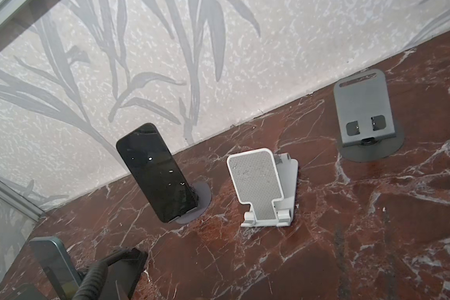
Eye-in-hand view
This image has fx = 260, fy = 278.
Any idea how wide the dark phone @ column 143, row 151 is in centimetres? No need to be exact.
Answer: 7 cm
What's the camera's distance to the dark phone @ column 143, row 151 in centimetres? No need to be exact.
Answer: 41 cm
Longest side of the dark phone @ column 143, row 151 — how long in centimetres? No need to be exact.
Answer: 15 cm
